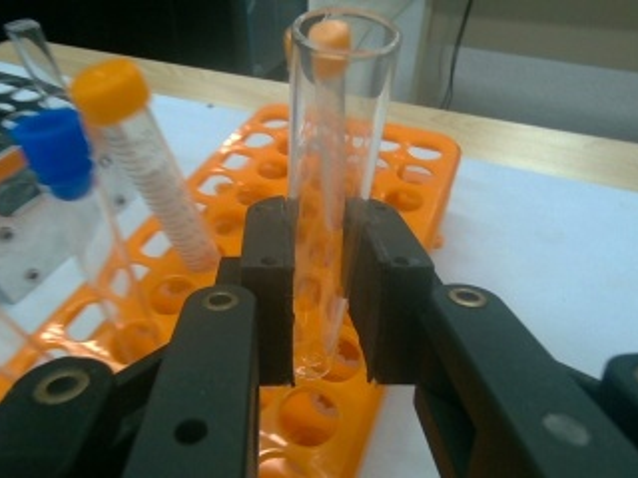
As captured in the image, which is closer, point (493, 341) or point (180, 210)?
point (493, 341)

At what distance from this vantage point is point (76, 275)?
0.772ft

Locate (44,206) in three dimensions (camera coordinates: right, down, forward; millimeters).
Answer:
(-147, -18, 221)

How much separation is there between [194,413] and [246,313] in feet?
0.07

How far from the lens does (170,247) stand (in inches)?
7.17

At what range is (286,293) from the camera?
76 millimetres

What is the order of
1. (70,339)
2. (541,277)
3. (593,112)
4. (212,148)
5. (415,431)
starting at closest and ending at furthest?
1. (70,339)
2. (415,431)
3. (541,277)
4. (212,148)
5. (593,112)

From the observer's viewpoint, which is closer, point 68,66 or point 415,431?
point 415,431

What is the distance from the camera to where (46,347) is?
144 mm

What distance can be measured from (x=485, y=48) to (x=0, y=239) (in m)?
1.44

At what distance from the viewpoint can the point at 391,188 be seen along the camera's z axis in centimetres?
21.3

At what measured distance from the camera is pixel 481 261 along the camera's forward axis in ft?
0.81

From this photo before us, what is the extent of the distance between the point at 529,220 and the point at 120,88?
242mm

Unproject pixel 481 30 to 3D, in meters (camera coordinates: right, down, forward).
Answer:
(0.477, -0.616, 1.313)

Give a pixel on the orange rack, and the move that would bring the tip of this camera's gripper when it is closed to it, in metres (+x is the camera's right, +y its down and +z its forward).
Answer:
[403,158], offset (0.044, -0.049, 0.119)

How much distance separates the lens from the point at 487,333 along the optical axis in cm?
6.7

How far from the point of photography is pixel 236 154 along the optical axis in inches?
9.25

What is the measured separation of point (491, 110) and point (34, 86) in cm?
149.2
